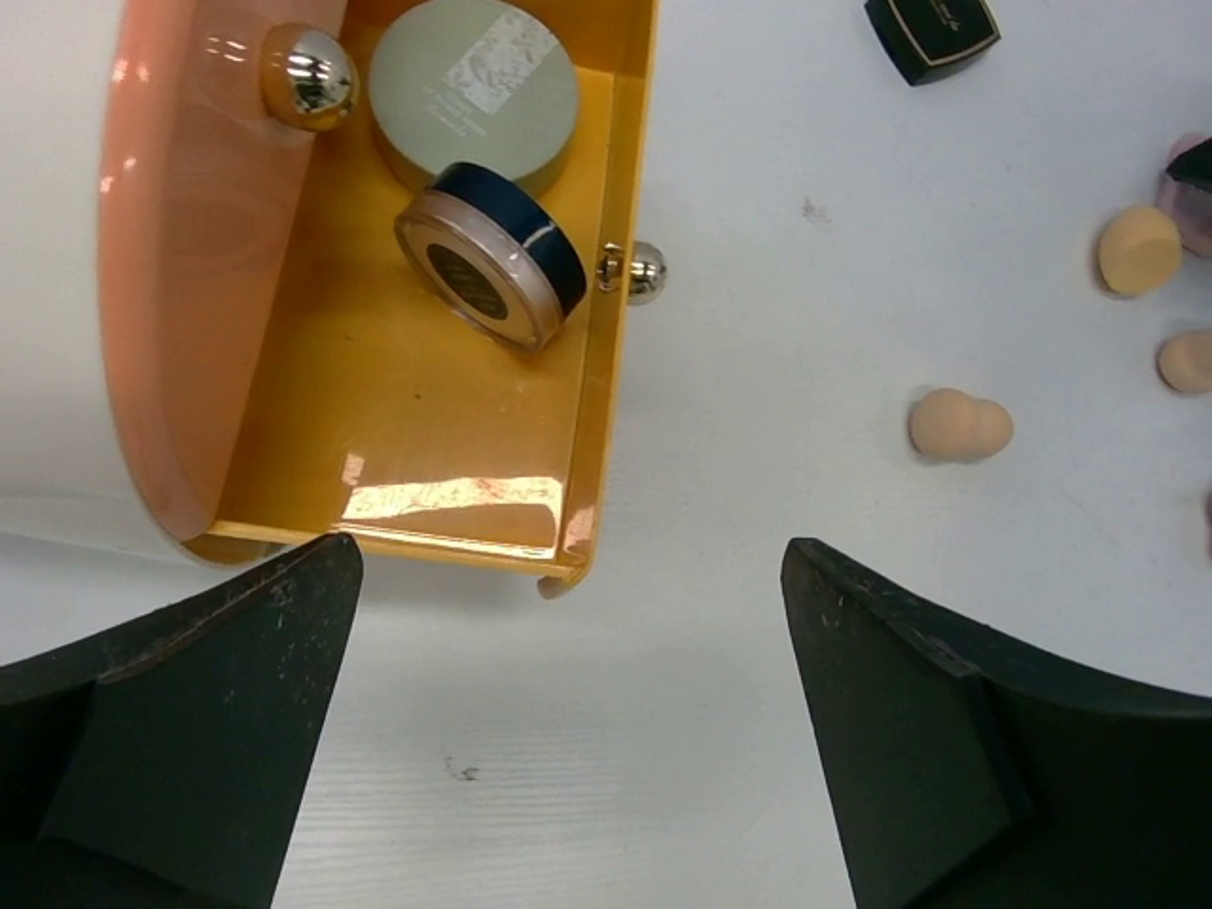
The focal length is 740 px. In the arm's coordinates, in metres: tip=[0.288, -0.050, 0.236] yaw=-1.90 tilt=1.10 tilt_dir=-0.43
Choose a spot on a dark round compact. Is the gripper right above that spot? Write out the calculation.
Dark round compact: pixel (495, 252)
Going straight down, the gripper lands at: (538, 567)
Offset right in the image ≈ -0.015 m
Offset up in the image ≈ 0.093 m
Image right, in the arm's axes = (cos(yaw), sin(yaw)) = (cos(-1.90), sin(-1.90)) = (-0.323, -0.946)
Image up, in the arm's axes = (-sin(yaw), cos(yaw)) = (0.946, -0.323)
Move = offset right × image right + offset up × image up = -0.015 × (-0.323, -0.946) + 0.093 × (0.946, -0.323) = (0.093, -0.016) m
Goal = tip + move = (0.288, -0.050) + (0.093, -0.016) = (0.381, -0.066) m
Length of the move = √(0.093² + (-0.016)²) = 0.094 m
Lined up (within 0.02 m)? 0.094 ≥ 0.02, so no
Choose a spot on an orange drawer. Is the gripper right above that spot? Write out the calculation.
Orange drawer: pixel (400, 398)
Going straight down, the gripper lands at: (538, 567)
Offset right in the image ≈ -0.044 m
Offset up in the image ≈ 0.064 m
Image right, in the arm's axes = (cos(yaw), sin(yaw)) = (cos(-1.90), sin(-1.90)) = (-0.323, -0.946)
Image up, in the arm's axes = (-sin(yaw), cos(yaw)) = (0.946, -0.323)
Move = offset right × image right + offset up × image up = -0.044 × (-0.323, -0.946) + 0.064 × (0.946, -0.323) = (0.075, 0.021) m
Goal = tip + move = (0.288, -0.050) + (0.075, 0.021) = (0.363, -0.029) m
Length of the move = √(0.075² + 0.021²) = 0.078 m
Lined up (within 0.02 m)? 0.078 ≥ 0.02, so no
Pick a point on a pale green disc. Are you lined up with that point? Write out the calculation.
Pale green disc: pixel (476, 89)
Going straight down, the gripper lands at: (538, 567)
Offset right in the image ≈ -0.023 m
Offset up in the image ≈ 0.172 m
Image right, in the arm's axes = (cos(yaw), sin(yaw)) = (cos(-1.90), sin(-1.90)) = (-0.323, -0.946)
Image up, in the arm's axes = (-sin(yaw), cos(yaw)) = (0.946, -0.323)
Move = offset right × image right + offset up × image up = -0.023 × (-0.323, -0.946) + 0.172 × (0.946, -0.323) = (0.170, -0.034) m
Goal = tip + move = (0.288, -0.050) + (0.170, -0.034) = (0.458, -0.084) m
Length of the move = √(0.170² + (-0.034)²) = 0.173 m
Lined up (within 0.02 m)? 0.173 ≥ 0.02, so no
